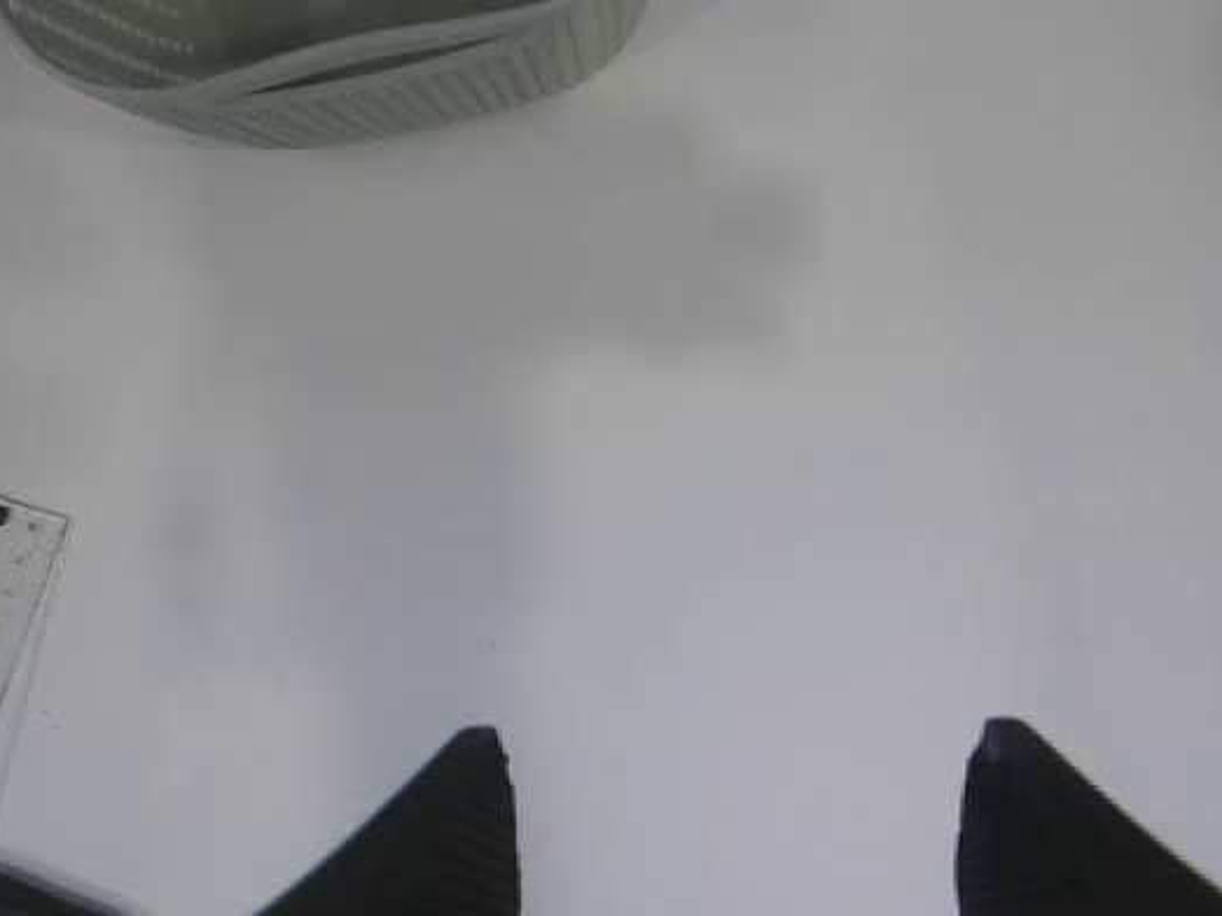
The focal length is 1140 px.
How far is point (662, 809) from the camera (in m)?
0.34
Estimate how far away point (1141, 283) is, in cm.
33.4
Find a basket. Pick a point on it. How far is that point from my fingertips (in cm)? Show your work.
Where the fingertips would meet: pixel (730, 757), depth ≈ 12.1 cm
Basket: pixel (342, 57), depth ≈ 23.3 cm
Ahead = object depth − fingertip depth = 23.3 − 12.1 = 11.2 cm
Right of the fingertips ≈ -7.9 cm
Down from the fingertips ≈ -11.8 cm
Straight-line distance = √(ahead² + right² + down²) = √(11.2² + (-7.9)² + (-11.8)²) = 18.1 cm
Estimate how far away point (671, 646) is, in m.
0.34
